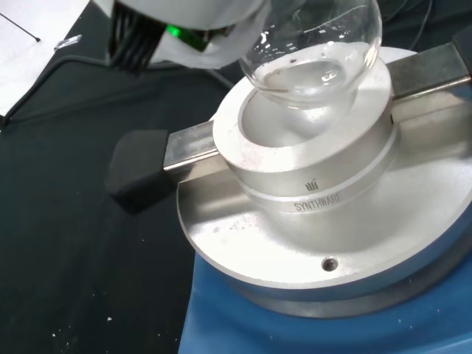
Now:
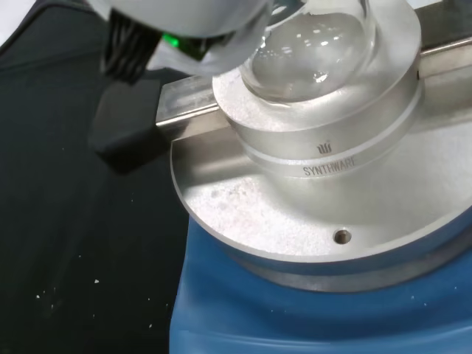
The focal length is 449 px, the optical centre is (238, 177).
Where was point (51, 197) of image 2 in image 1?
[67, 239]
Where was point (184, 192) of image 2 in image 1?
[189, 229]
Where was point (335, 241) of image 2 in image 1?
[324, 269]
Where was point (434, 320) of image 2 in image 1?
[418, 341]
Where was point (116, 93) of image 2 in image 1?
[128, 141]
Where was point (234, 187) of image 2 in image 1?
[234, 223]
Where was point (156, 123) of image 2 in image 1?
[164, 167]
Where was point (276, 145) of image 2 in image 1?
[269, 184]
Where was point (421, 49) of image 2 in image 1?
[393, 98]
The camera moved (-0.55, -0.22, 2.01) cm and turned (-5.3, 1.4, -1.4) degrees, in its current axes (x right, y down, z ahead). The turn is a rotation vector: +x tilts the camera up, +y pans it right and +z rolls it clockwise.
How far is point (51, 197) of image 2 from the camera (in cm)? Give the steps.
Match in image 1: (67, 239)
Lens distortion: small
Without the rotation = (67, 239) rotated by (5.3, -1.4, 1.4) degrees = (55, 193)
Disparity in x = 55 - 51 = 4 px, too small to triangulate
Depth ≈ 37.3 cm
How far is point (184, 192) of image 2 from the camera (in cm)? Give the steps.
Match in image 1: (189, 229)
Lens distortion: small
Without the rotation = (189, 229) rotated by (5.3, -1.4, 1.4) degrees = (177, 186)
Disparity in x = 177 - 184 = -7 px, too small to triangulate
Depth ≈ 19.1 cm
